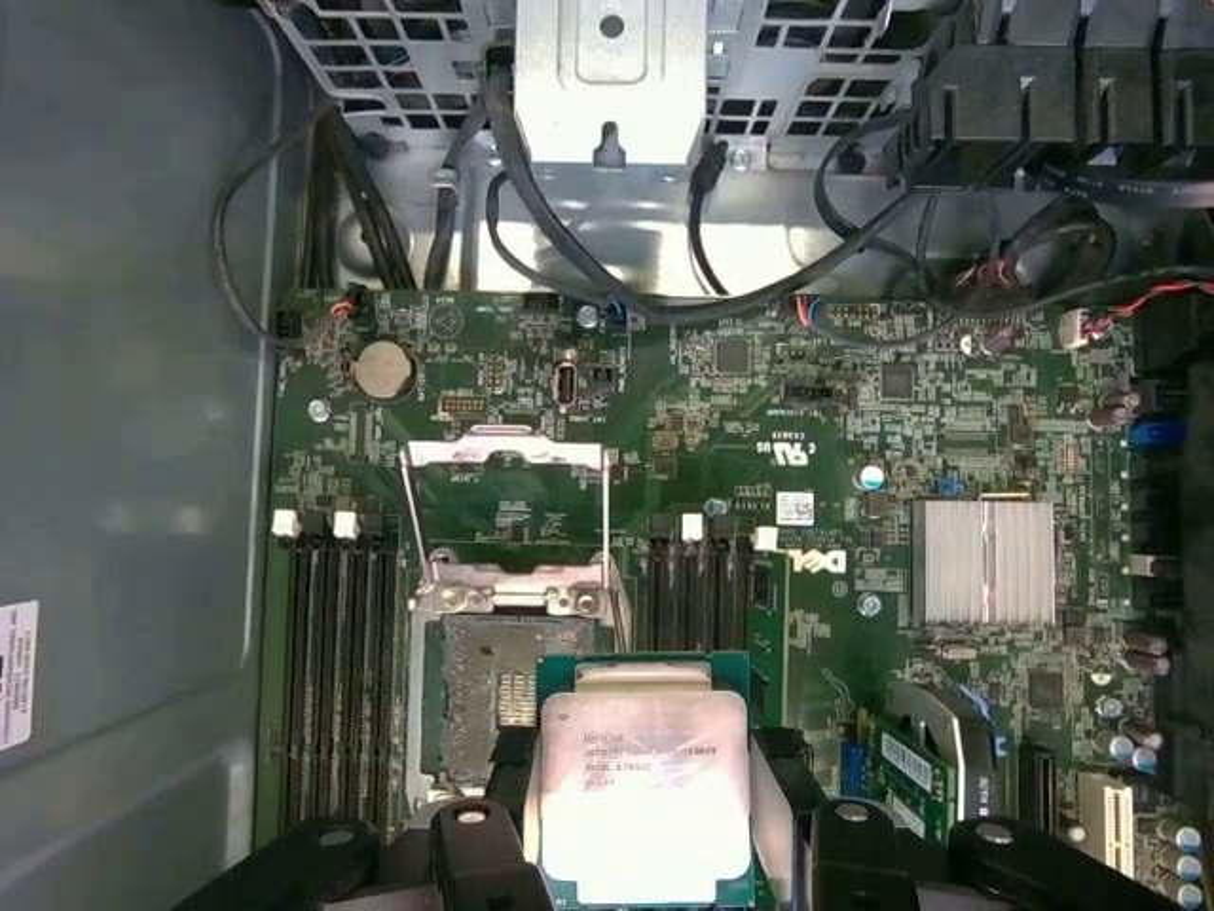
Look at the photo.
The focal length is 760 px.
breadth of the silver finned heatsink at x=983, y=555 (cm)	4
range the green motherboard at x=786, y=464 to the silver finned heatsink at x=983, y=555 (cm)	7
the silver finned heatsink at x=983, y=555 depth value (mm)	249
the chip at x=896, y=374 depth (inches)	10
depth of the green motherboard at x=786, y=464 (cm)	26
